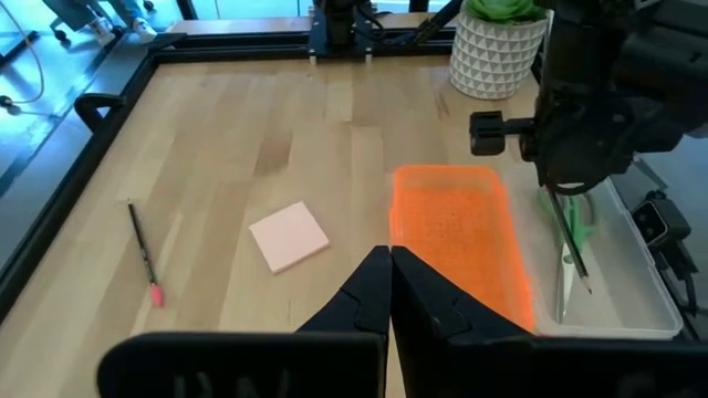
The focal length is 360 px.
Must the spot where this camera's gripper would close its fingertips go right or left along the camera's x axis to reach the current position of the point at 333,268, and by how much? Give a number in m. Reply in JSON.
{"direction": "left", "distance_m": 0.038}

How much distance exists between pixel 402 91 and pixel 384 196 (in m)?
0.24

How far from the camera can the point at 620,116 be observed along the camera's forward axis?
298 millimetres

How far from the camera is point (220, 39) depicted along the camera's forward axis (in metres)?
0.72

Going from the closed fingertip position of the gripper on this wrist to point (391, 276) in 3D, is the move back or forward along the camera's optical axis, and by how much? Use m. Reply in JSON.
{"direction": "back", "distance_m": 0.026}

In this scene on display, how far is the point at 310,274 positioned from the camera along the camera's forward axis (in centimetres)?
41.8

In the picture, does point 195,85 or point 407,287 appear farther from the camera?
point 195,85

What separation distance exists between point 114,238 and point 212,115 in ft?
0.83

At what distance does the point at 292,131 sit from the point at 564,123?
387 millimetres

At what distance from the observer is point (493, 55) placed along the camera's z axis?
542 millimetres

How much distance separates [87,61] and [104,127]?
242.9 cm

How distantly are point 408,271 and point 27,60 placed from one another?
3336mm

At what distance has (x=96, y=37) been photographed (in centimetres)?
254.1

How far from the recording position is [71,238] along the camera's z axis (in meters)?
0.46

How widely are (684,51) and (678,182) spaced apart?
1.129 feet

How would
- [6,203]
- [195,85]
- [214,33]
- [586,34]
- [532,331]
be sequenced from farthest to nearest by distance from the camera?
[6,203], [214,33], [195,85], [532,331], [586,34]

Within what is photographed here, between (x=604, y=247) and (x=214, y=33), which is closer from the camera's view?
(x=604, y=247)

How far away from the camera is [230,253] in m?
0.44

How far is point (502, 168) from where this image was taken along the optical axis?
508 millimetres

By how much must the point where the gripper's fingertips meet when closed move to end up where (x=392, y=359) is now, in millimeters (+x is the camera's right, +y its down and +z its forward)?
(25, 139, 249)

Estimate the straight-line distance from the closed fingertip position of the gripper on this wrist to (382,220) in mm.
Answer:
354

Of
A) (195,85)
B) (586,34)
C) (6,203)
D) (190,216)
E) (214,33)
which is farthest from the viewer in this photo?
(6,203)

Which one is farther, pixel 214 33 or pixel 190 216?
pixel 214 33

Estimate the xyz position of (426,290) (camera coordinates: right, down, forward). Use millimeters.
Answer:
(14, 18, 75)

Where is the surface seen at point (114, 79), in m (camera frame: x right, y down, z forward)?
(-0.451, -0.230, 0.659)

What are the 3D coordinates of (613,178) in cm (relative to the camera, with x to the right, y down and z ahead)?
(35.5, -3.3, 49.1)

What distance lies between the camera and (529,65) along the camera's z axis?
57.2cm
